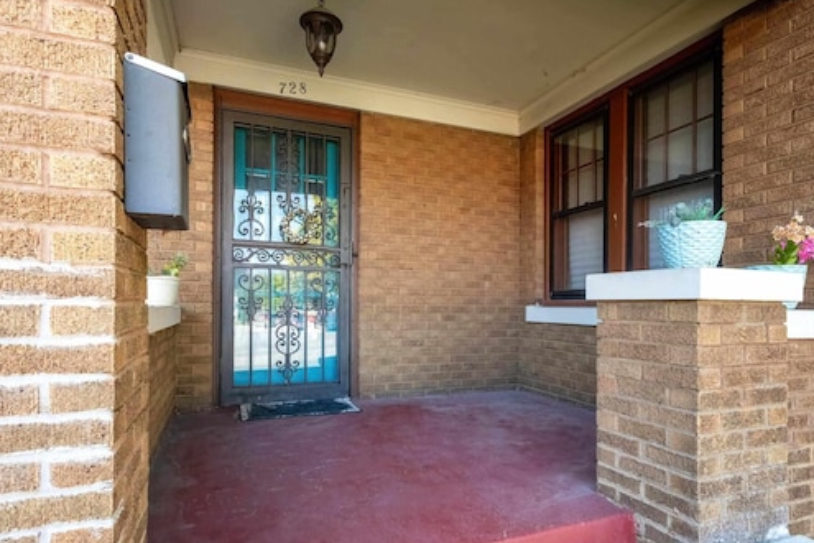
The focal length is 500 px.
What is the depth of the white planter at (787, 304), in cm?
219.7
